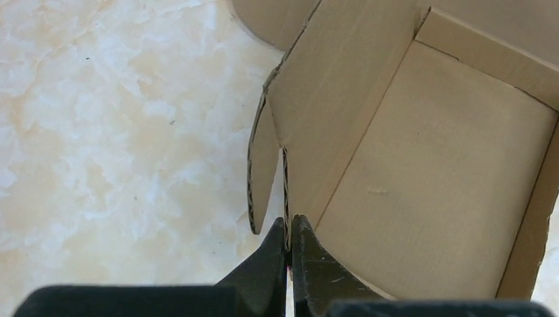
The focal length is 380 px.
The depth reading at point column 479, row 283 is 26.1 cm.
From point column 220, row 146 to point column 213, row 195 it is 3.8 cm.
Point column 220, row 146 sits 29.4 cm from the camera.
